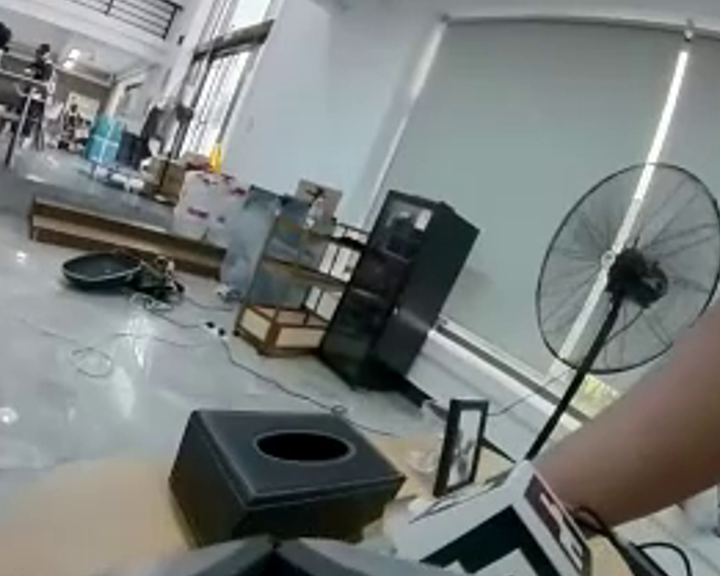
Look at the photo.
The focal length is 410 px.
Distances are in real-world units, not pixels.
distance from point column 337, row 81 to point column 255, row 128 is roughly 1.25 m
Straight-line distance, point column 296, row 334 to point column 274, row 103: 2.97 m.
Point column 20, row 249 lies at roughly 1.95 m from the camera.
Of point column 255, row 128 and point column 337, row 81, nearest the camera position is point column 337, row 81.
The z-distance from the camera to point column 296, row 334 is 2.26 m.
